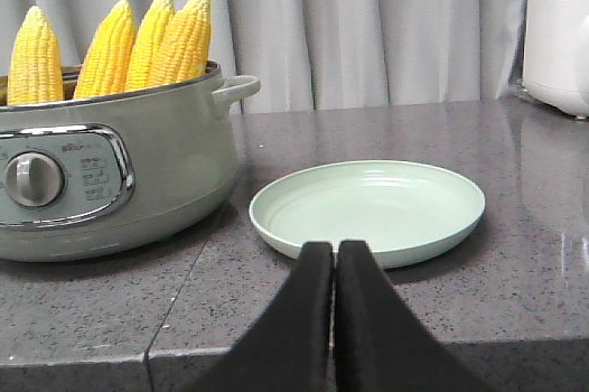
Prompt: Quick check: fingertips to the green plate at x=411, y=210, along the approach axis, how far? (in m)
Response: Around 0.333 m

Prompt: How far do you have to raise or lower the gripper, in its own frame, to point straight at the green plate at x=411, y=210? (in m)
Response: 0.157 m down

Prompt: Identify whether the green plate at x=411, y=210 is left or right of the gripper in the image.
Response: Right

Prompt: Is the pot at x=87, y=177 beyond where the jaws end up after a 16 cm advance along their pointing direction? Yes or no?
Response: Yes

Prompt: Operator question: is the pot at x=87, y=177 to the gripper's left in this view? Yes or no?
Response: Yes

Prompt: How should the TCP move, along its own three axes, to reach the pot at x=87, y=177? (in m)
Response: 0.176 m left, 0.096 m down, 0.269 m forward

